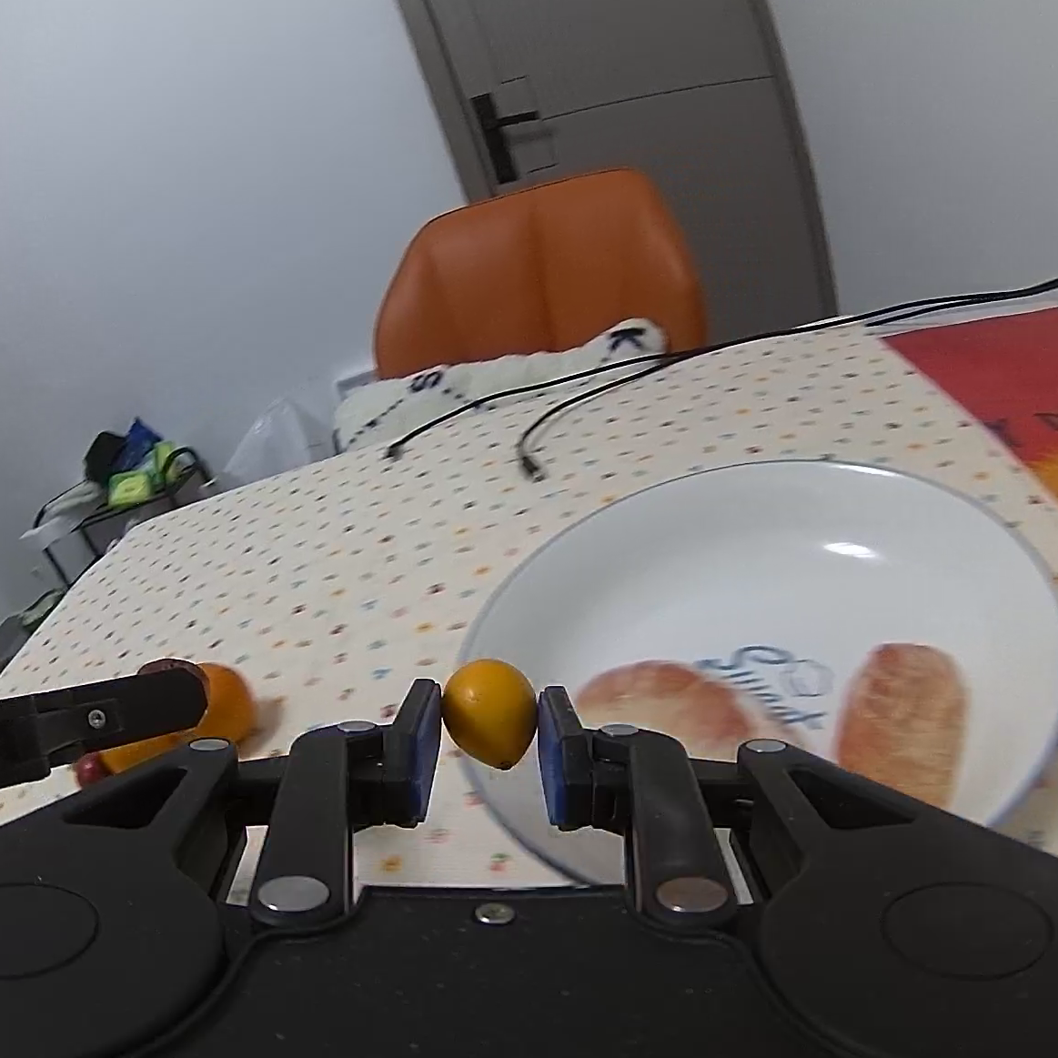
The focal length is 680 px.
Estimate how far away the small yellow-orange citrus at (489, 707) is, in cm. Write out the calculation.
True span ≈ 2.1 cm
Opposite edges: (489, 659), (489, 766)
Apparent span = 766 - 659 = 107 px
Depth = focal length · true span / apparent span = 680 · 2.1 / 107 = 13.3 cm
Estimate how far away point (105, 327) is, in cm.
172.2
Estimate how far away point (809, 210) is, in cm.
145.6
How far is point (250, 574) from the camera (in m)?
0.44
